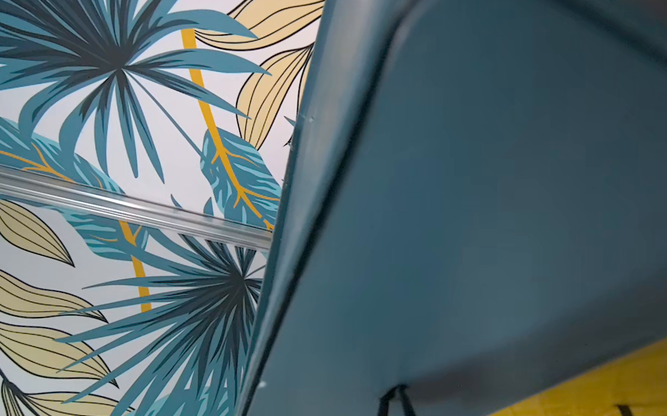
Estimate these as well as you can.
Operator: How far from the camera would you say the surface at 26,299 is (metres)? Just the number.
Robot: 0.656
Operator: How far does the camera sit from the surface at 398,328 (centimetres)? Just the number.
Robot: 7.4
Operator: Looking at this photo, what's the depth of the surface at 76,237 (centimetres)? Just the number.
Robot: 72.6
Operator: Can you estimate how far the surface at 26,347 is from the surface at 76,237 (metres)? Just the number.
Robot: 0.182
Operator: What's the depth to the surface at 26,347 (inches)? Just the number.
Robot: 24.5
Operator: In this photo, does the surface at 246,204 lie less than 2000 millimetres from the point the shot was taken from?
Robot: yes
